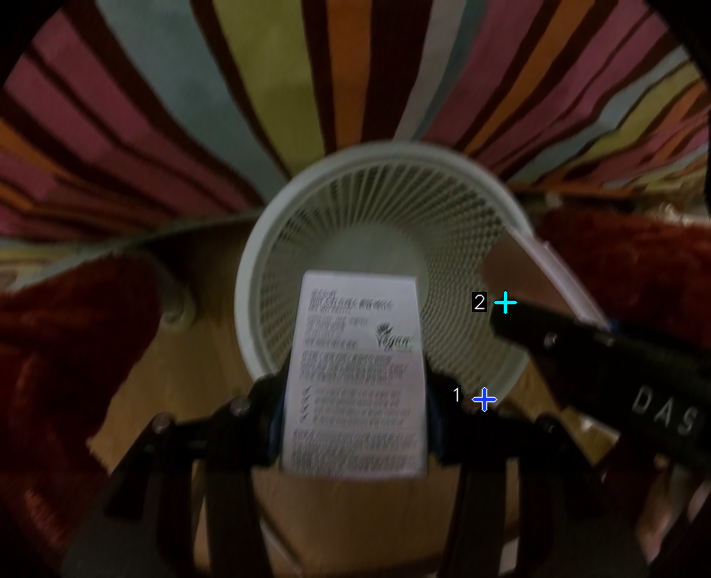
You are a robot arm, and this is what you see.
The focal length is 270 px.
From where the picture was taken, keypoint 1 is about 0.22 m away.
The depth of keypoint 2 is 0.10 m.
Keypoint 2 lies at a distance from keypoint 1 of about 0.16 m.
